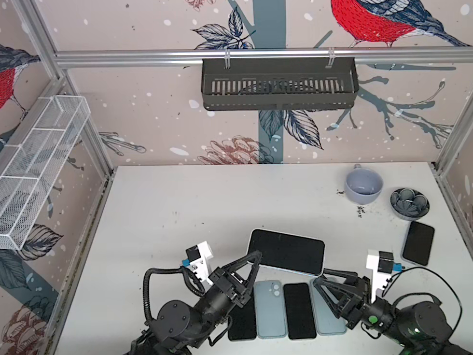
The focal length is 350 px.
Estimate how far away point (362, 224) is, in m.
1.096
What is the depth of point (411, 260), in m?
0.991
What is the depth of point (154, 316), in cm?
56.9
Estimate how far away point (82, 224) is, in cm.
115.5
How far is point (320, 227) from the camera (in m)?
1.078
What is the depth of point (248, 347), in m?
0.848
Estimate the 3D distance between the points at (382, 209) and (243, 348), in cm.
61.1
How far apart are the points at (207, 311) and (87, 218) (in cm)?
73.8
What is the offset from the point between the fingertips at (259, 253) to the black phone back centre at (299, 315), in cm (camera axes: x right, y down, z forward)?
10.5, 18.9, 20.2
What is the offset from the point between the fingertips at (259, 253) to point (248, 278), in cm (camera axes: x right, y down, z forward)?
-2.0, 4.1, -3.7
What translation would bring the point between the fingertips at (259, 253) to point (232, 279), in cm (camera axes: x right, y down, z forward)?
-5.0, 4.2, -4.1
